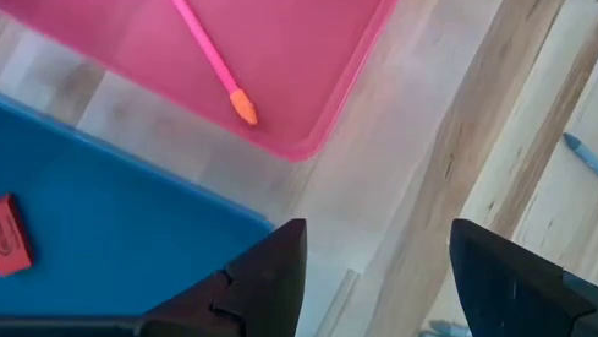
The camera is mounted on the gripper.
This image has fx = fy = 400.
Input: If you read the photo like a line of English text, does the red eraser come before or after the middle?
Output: before
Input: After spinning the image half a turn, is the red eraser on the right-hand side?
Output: yes
